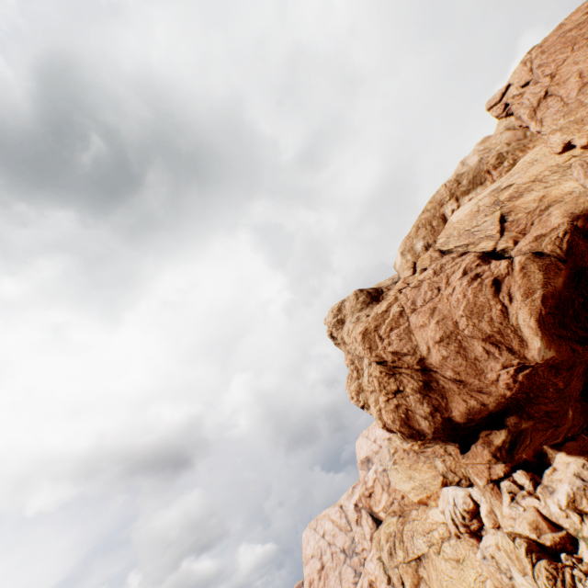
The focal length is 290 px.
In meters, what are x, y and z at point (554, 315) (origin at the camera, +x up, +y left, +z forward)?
(-1.35, -16.31, 18.41)

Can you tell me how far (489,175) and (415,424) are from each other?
26858 mm

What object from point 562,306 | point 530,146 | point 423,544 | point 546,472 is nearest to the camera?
point 562,306

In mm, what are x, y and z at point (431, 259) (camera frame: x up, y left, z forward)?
(3838, -15300, 32750)

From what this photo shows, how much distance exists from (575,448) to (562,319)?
43.5 metres

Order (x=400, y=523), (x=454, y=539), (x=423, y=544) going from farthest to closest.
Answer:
1. (x=400, y=523)
2. (x=423, y=544)
3. (x=454, y=539)

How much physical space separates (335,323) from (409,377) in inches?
675

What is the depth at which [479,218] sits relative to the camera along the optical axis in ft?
87.5

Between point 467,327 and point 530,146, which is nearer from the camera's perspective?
point 467,327

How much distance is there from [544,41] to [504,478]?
58.6 metres

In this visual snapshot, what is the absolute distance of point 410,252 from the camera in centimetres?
3631

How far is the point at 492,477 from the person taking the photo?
4922 centimetres

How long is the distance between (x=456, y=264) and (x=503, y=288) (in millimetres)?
4338

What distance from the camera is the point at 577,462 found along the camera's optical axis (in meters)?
42.4

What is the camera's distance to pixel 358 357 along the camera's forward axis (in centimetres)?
3222

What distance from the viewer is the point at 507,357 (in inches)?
775

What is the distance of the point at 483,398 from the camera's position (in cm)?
2145

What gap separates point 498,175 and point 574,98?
8.76 meters

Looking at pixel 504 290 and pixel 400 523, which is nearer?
pixel 504 290

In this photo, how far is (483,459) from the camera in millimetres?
23234

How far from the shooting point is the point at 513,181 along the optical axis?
2581 cm

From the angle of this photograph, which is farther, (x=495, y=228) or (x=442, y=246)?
(x=442, y=246)

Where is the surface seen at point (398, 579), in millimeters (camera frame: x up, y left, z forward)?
(-62767, -22944, 64688)
